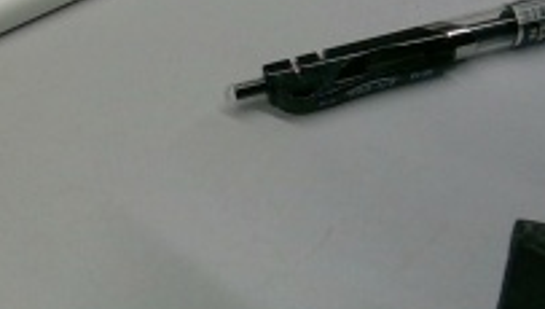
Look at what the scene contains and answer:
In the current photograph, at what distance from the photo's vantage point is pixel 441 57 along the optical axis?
0.170 meters

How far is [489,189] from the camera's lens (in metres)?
0.148

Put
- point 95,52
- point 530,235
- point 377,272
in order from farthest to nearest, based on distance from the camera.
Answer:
point 95,52
point 377,272
point 530,235

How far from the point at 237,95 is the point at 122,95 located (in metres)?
0.040

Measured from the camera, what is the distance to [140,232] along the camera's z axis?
0.486ft

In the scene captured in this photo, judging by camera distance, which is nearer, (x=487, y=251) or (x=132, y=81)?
(x=487, y=251)

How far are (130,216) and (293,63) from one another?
6.2cm

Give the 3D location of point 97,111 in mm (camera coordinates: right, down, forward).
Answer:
(-55, -14, 179)

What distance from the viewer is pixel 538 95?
16.5cm

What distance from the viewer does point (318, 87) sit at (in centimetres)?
16.7

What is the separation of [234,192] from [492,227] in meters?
0.060

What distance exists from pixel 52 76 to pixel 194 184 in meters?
0.074

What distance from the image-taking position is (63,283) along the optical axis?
140mm

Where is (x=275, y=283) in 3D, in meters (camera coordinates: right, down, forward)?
(0.000, 0.030, 0.136)

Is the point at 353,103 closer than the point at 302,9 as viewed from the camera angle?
Yes

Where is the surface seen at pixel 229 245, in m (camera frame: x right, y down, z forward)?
(-0.011, 0.022, 0.143)

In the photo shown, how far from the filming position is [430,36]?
0.558 feet

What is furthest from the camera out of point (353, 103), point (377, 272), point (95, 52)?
point (95, 52)

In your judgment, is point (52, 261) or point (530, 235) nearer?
point (530, 235)

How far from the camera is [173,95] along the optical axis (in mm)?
180

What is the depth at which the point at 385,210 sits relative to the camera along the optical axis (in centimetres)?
14.6

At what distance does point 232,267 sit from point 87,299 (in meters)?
0.037
